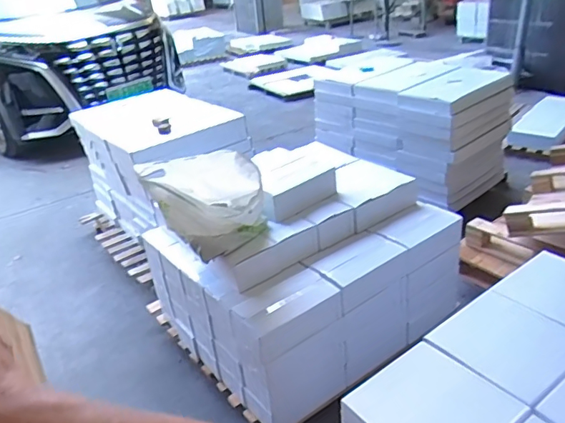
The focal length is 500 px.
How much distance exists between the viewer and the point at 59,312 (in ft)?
8.521

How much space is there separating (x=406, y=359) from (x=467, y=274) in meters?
0.938

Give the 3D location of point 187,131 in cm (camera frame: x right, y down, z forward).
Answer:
(-50.4, -42.4, 261.1)

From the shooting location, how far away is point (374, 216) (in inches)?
79.04

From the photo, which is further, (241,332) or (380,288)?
(380,288)

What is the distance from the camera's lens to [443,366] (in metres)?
1.435

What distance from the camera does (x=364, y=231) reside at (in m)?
2.018

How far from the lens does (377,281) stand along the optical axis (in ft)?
5.967

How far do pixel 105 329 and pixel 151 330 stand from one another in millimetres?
244

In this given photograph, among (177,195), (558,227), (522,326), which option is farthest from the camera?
(558,227)

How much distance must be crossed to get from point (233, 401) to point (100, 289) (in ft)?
4.233

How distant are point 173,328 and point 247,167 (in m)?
0.959

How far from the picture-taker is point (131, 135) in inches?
106.21

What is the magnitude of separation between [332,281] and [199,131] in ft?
4.372

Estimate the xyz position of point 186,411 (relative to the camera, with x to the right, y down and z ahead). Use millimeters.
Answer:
(-356, 742, 1830)

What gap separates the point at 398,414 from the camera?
1.605 meters

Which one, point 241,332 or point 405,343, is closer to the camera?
point 241,332

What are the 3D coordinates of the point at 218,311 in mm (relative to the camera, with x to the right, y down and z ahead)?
(-215, 338, 1665)

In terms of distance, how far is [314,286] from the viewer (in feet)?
5.543

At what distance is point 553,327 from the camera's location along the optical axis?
155.1cm

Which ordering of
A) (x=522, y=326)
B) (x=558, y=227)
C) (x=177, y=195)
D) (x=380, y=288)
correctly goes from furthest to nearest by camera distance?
1. (x=558, y=227)
2. (x=380, y=288)
3. (x=522, y=326)
4. (x=177, y=195)

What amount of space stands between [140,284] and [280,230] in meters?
1.214

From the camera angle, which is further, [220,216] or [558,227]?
[558,227]
